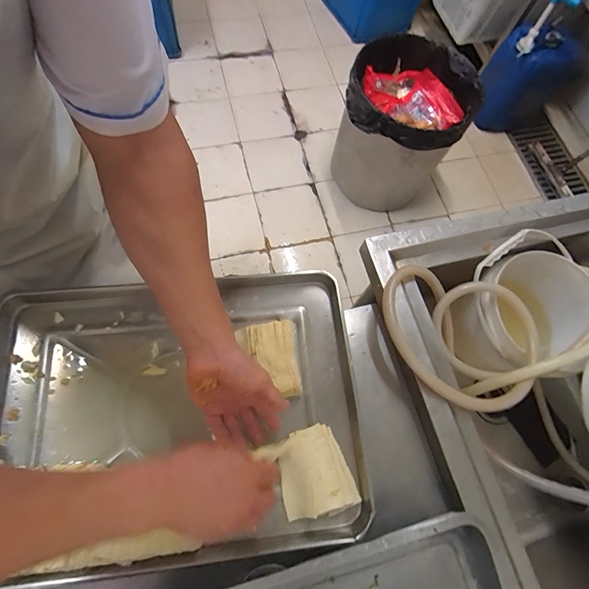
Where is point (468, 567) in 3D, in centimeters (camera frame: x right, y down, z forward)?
(24.0, 37.6, 45.8)

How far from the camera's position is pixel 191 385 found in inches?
16.81

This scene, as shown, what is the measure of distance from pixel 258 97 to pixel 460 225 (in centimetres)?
147.7

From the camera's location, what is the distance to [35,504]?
0.271 meters

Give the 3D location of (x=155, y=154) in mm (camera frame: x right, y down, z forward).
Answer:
(-146, -147, 347)

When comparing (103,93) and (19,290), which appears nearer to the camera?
(103,93)

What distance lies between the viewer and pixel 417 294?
628 mm

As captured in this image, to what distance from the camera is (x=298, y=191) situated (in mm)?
1564

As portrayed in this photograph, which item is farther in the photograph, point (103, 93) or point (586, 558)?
point (586, 558)

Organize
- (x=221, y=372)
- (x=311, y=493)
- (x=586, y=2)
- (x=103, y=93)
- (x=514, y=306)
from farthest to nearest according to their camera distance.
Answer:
(x=586, y=2)
(x=514, y=306)
(x=311, y=493)
(x=221, y=372)
(x=103, y=93)

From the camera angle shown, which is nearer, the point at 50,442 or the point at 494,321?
the point at 50,442

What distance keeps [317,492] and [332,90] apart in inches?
73.39

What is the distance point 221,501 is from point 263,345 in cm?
24.6

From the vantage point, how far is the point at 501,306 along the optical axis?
63.8 centimetres

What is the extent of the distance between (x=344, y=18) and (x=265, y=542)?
7.419 feet

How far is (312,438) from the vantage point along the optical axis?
510 mm

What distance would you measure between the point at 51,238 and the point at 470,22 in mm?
1995

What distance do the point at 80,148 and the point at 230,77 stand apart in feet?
4.995

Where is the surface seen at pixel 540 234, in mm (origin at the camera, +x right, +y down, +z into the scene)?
(500, -123, 675)

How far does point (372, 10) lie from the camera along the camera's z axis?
1618 mm

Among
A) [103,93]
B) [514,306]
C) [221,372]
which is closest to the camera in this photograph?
[103,93]

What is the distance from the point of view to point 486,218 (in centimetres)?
68.0

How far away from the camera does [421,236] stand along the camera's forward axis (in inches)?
25.45
